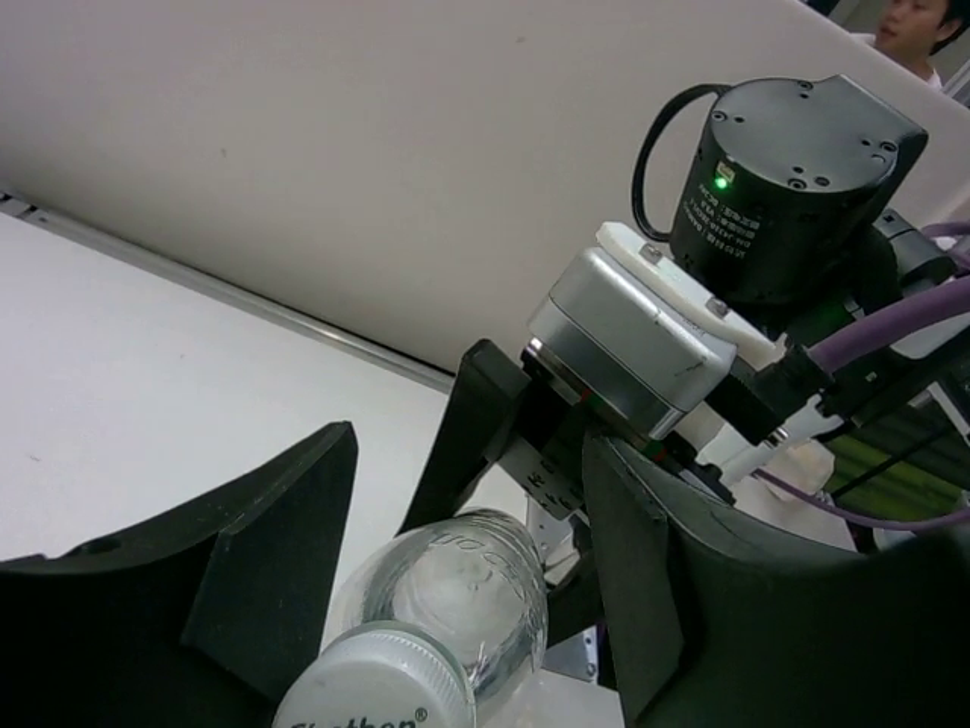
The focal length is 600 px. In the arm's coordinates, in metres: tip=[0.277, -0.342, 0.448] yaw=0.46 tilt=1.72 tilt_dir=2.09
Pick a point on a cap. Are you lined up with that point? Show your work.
Cap: pixel (382, 675)
Going straight down, the gripper lands: below the picture
Offset right in the picture ~ -0.013 m
Offset up in the picture ~ -0.057 m, ignoring height (the point only appears above the landing spot because of the viewpoint)
Picture right, in the arm's axes = (cos(yaw), sin(yaw)) = (cos(0.46), sin(0.46)) = (0.896, 0.444)
Picture up, in the arm's axes = (-sin(yaw), cos(yaw)) = (-0.444, 0.896)
Move = offset right * picture right + offset up * picture up = -0.013 * (0.896, 0.444) + (-0.057) * (-0.444, 0.896) = (0.014, -0.057) m
New position = tip + move = (0.277, -0.342) + (0.014, -0.057) = (0.291, -0.399) m
Distance to move = sqrt(0.014**2 + (-0.057)**2) = 0.059 m
Lined up (within 0.02 m)? 0.059 >= 0.02, so no
